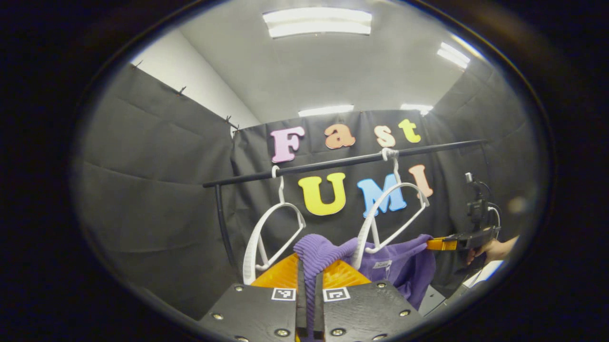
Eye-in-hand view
Question: What's the 3D distance point (x=210, y=123) to point (x=359, y=104)? (in cm)
Answer: 262.9 centimetres

Question: Using depth, how far is point (x=252, y=81) from point (x=232, y=224)? (in cm)
Answer: 224.3 centimetres

Question: Which one is farther, camera-wise: point (x=359, y=104) or point (x=252, y=81)?
Answer: point (x=359, y=104)

Question: how far apart point (x=295, y=101) and point (x=321, y=138)
(in cm)
Answer: 181.9 centimetres

Question: is the camera less than 400 centimetres away from point (x=295, y=101)
Answer: yes

